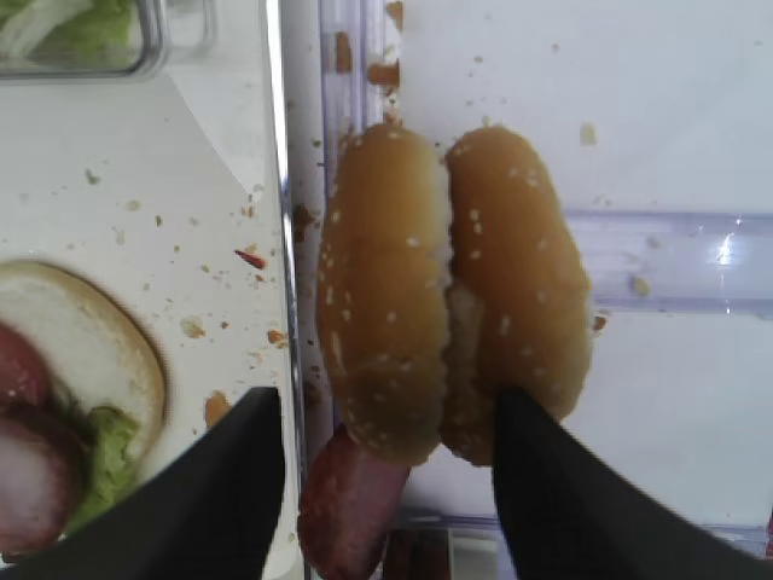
1. In which direction and by how much should the end effector translate sideways to align with the tomato slice at x=25, y=383?
Compared with the fingertips, the tomato slice at x=25, y=383 sits off to the side by 12.2 cm left.
2. If the end effector travels 12 cm straight along where it's pointed, does it stop short of the tomato slice at x=25, y=383?
no
